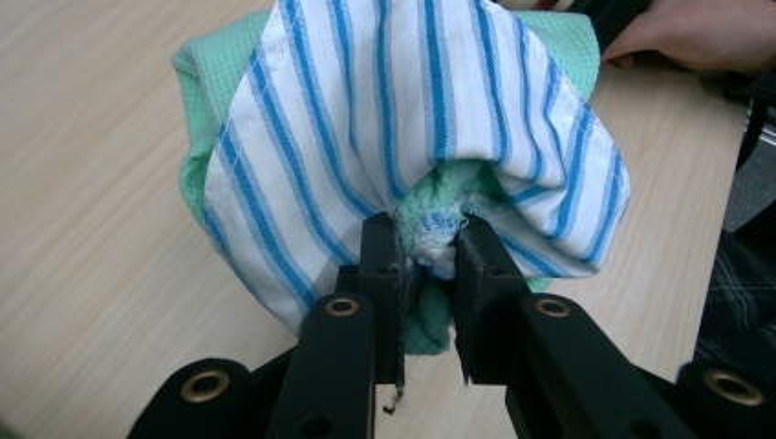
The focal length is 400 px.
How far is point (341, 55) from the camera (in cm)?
9.0
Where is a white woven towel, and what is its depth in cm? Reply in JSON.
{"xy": [412, 117], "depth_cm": 8.2}
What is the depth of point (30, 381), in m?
0.21
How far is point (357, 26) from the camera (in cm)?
8.9
